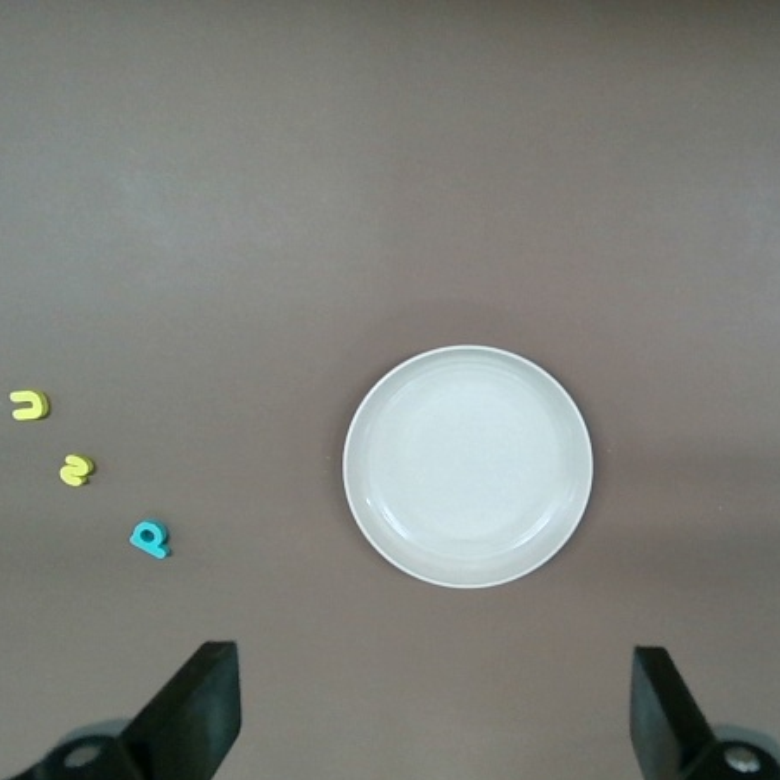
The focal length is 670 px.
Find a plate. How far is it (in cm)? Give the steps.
Position in the image: (467, 459)
Endpoints: (345, 466), (592, 466)
Size in the image = 592 - 345 = 247 px
Real size ≈ 19.7 cm
Depth = focal length · real size / size in the image = 670 · 19.7 / 247 = 53.4 cm
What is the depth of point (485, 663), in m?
0.58
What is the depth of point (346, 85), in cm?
50.5
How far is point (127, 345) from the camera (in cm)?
53.3
